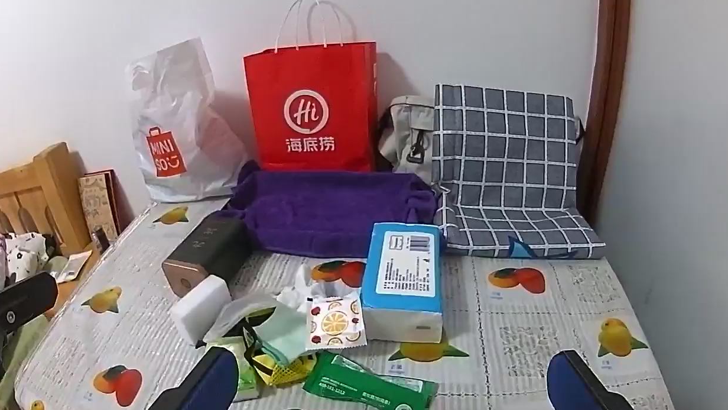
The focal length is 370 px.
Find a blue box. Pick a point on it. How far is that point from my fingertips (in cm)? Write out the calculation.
Where the fingertips would meet: pixel (396, 346), depth ≈ 12.9 cm
Blue box: pixel (400, 293), depth ≈ 38.9 cm
Forward = object depth − fingertip depth = 38.9 − 12.9 = 26.0 cm
Right of the fingertips ≈ 0.7 cm
Down from the fingertips ≈ 1.4 cm
Straight-line distance = √(forward² + right² + down²) = √(26.0² + 0.7² + 1.4²) = 26.0 cm
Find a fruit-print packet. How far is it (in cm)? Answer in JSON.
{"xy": [334, 320], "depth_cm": 37.4}
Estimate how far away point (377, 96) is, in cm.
65.7
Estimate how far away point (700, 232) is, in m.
0.413
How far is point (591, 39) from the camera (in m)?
0.608
